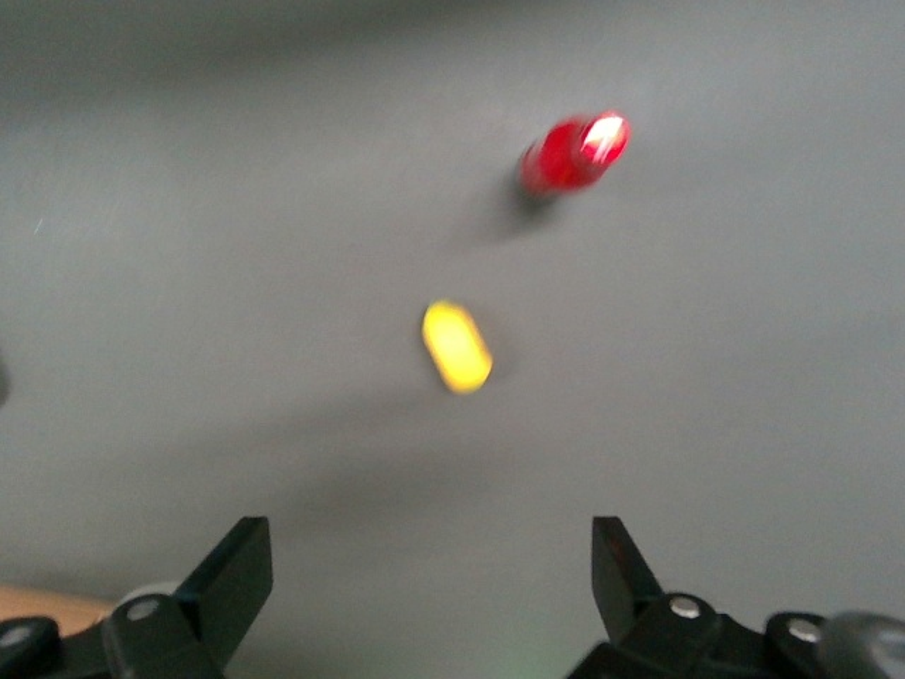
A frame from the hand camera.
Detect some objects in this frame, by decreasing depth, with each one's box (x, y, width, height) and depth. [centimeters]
- yellow capsule-shaped object: [423, 300, 71, 95]; 48.9 cm
- red bottle: [519, 110, 112, 87]; 35.2 cm

